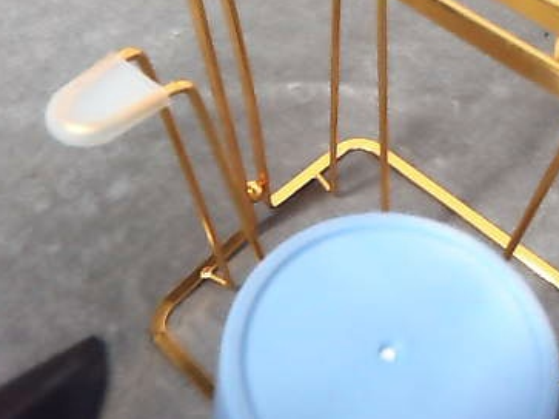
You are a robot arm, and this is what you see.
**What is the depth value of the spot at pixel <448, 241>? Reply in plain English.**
The estimated depth of the spot at pixel <448, 241> from the camera is 12.1 cm.

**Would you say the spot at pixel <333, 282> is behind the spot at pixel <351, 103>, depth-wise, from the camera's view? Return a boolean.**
False

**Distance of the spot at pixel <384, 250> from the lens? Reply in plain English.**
The image puts the spot at pixel <384, 250> at a depth of 12.2 cm.

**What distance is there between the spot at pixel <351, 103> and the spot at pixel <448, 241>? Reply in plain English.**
The actual distance between the spot at pixel <351, 103> and the spot at pixel <448, 241> is close to 21.9 cm.

